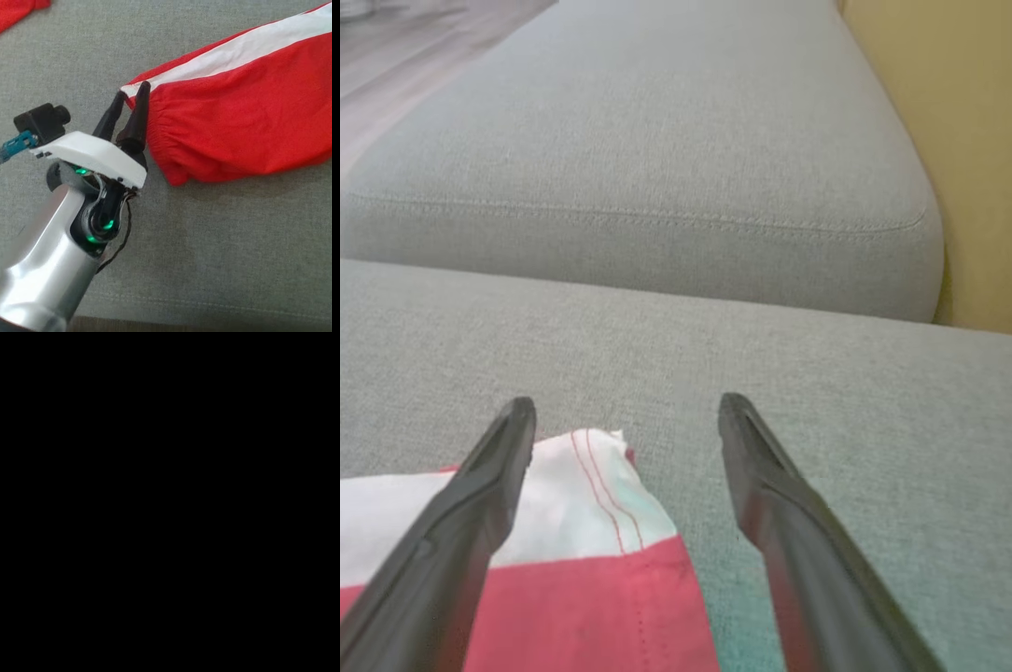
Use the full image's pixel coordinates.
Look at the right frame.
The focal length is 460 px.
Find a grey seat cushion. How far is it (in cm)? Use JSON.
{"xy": [657, 158], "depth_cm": 37.8}
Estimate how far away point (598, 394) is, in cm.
18.3
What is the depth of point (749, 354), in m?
0.20
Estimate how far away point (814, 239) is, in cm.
34.7
